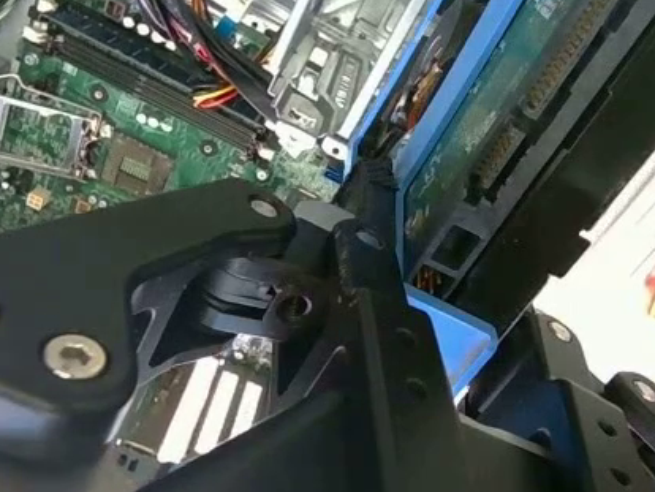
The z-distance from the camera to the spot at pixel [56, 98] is 0.41 m.
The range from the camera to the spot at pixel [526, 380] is 0.11 m.
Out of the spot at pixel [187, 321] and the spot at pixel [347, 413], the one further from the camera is the spot at pixel [187, 321].
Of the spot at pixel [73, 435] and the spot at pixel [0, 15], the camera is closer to the spot at pixel [73, 435].
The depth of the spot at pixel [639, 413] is 0.11 m.
